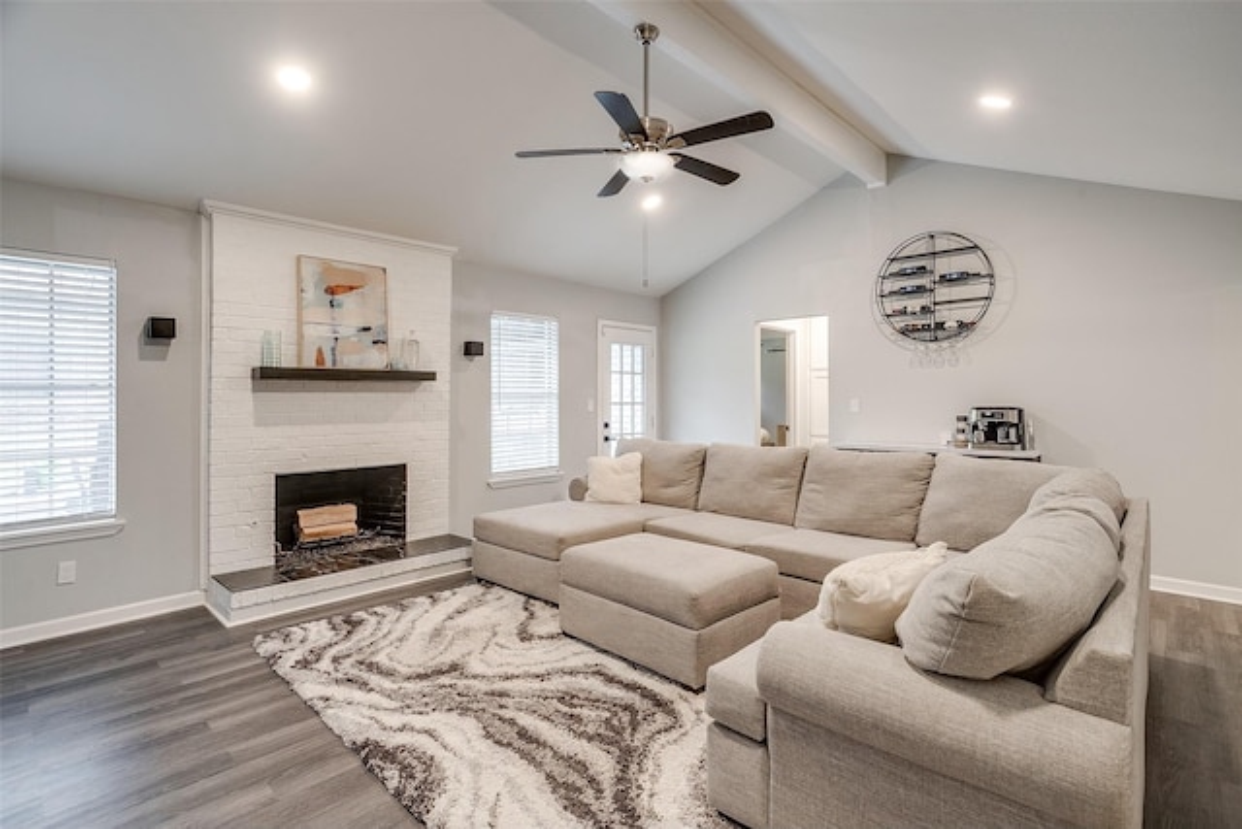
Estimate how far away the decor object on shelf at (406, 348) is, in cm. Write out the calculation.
Endpoints: (409, 331), (409, 370)
Real size ≈ 30.3 cm
Apparent size = 370 - 331 = 39 px
Focal length ≈ 630 px
Distance from the camera = focal length · real size / apparent size = 630 · 30.3 / 39 = 489.5 cm
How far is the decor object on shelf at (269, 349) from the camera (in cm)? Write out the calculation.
Endpoints: (271, 330), (270, 367)
Real size ≈ 24.3 cm
Apparent size = √((271 - 270)² + (367 - 330)²) = 37 px
Distance from the camera = focal length · real size / apparent size = 630 · 24.3 / 37 = 413.8 cm
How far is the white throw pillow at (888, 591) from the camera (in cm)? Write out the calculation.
Endpoints: (818, 619), (946, 545)
Real size ≈ 40.1 cm
Apparent size = √((946 - 818)² + (619 - 545)²) = 148 px
Distance from the camera = focal length · real size / apparent size = 630 · 40.1 / 148 = 170.7 cm
